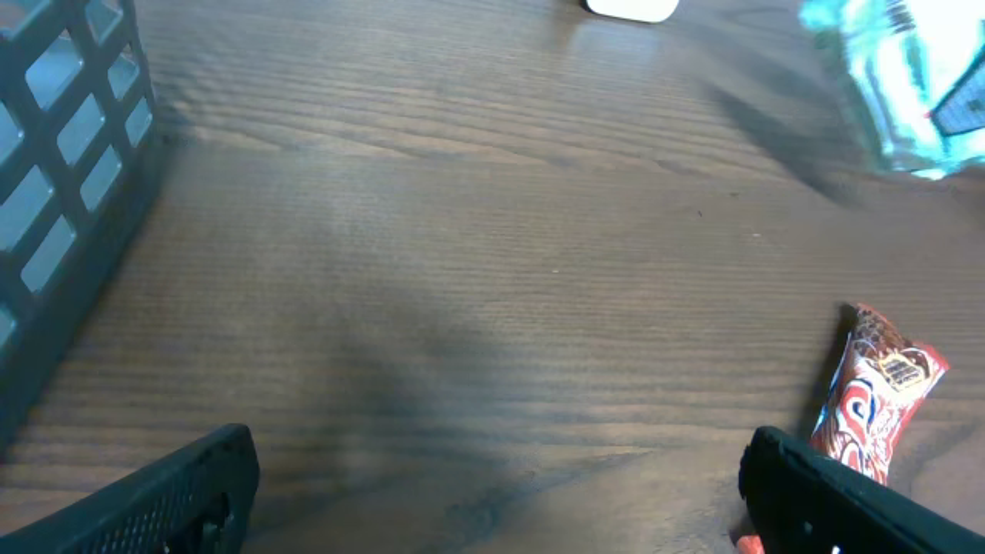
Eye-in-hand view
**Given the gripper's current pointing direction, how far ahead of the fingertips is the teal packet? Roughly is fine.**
9in.

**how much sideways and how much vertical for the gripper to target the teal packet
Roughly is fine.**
Right 8in, up 3in.

